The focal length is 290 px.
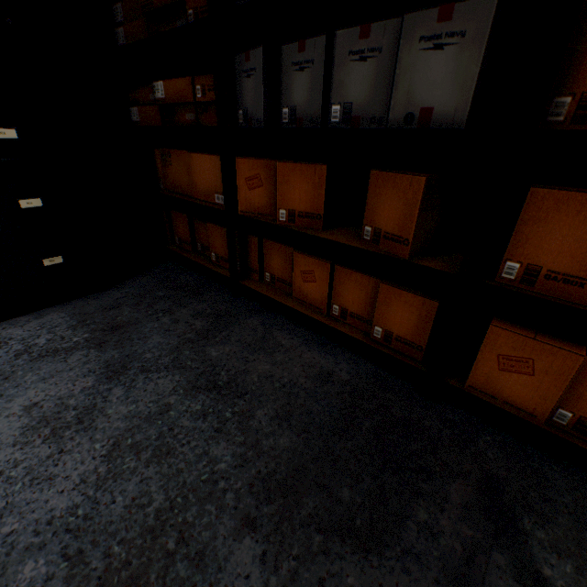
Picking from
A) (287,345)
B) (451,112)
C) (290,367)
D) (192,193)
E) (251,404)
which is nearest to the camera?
(451,112)

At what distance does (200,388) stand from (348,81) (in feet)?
4.18

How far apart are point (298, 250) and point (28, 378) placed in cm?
130

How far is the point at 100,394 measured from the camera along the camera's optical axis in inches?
45.8

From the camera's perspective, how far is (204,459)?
946 mm

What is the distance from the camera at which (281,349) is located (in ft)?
4.71

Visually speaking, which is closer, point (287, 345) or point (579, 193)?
point (579, 193)

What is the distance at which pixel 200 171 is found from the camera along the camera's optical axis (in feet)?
5.89

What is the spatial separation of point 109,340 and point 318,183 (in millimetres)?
1267

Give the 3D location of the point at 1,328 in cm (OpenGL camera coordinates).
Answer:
(-152, -18, -153)

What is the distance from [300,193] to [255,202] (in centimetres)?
30

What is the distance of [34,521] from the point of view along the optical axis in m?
0.78

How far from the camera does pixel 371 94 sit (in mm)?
980

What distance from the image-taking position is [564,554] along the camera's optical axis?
2.46 feet

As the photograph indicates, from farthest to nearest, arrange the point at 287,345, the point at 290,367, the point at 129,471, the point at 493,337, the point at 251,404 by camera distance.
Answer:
the point at 287,345 > the point at 290,367 > the point at 251,404 > the point at 493,337 > the point at 129,471

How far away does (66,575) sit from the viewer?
0.69 m

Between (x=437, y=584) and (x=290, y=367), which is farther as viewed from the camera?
(x=290, y=367)

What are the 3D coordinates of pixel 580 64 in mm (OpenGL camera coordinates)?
(661, 528, -677)

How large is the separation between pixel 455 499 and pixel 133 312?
171 centimetres

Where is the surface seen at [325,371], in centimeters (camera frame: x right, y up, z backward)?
(14, -35, -132)

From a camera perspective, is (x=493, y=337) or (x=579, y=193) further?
(x=493, y=337)

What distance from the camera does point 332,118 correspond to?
3.60 feet

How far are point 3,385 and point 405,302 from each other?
166 cm
